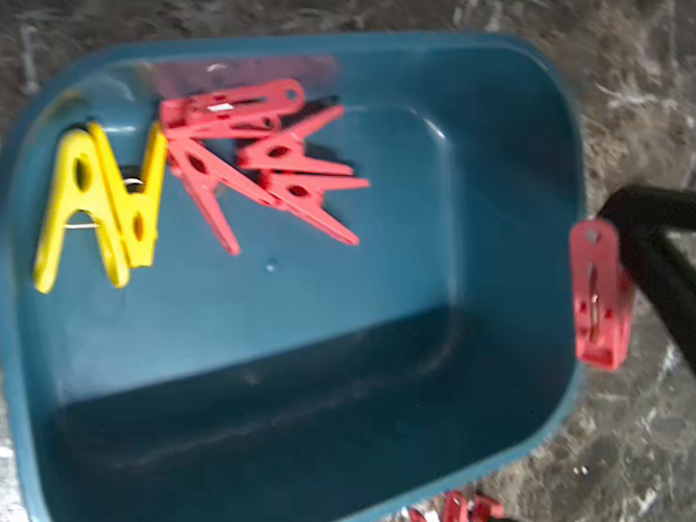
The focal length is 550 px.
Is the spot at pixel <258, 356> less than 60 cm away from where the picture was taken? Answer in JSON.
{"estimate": true}
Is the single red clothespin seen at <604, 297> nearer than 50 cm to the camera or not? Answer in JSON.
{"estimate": true}
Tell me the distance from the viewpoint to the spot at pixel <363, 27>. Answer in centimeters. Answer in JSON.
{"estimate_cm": 28.2}
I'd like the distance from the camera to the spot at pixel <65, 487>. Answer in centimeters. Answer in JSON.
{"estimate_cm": 18.8}
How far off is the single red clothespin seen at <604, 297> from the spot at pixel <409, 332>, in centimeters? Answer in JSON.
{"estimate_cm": 10.6}
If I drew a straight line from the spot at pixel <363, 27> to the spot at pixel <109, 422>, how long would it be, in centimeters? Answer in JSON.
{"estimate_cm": 21.1}
